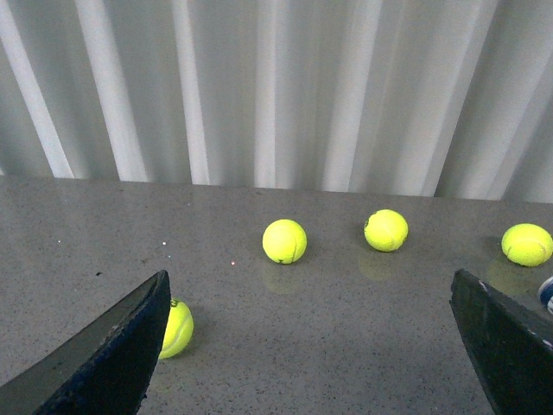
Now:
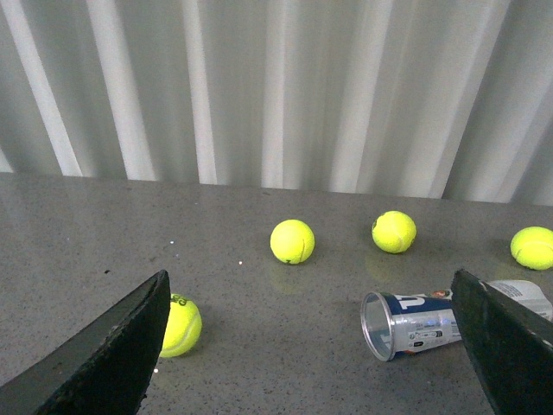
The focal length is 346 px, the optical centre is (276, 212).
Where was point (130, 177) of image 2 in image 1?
[121, 179]
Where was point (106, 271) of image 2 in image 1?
[98, 274]
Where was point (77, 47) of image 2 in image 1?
[66, 47]
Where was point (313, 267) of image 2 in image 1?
[305, 266]
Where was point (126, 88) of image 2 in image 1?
[117, 89]
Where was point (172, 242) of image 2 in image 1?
[164, 243]
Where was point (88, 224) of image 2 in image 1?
[80, 226]
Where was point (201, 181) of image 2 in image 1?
[194, 182]
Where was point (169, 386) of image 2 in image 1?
[161, 387]
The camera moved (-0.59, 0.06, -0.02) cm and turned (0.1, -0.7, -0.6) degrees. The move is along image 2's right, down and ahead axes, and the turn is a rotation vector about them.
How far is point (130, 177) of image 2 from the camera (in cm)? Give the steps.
Same point in image 1: (121, 179)
Lens distortion: small
Corrected for the turn = (121, 179) rotated by (-0.1, 0.7, 0.6) degrees = (126, 178)
Parallax in x = 126 − 130 = -4 px, too small to triangulate
Depth by eye ≈ 75.7 cm
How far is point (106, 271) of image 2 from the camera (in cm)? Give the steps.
Same point in image 1: (98, 274)
Lens distortion: small
Corrected for the turn = (98, 274) rotated by (-0.1, 0.7, 0.6) degrees = (103, 272)
Parallax in x = 103 − 106 = -3 px, too small to triangulate
Depth by eye ≈ 49.8 cm
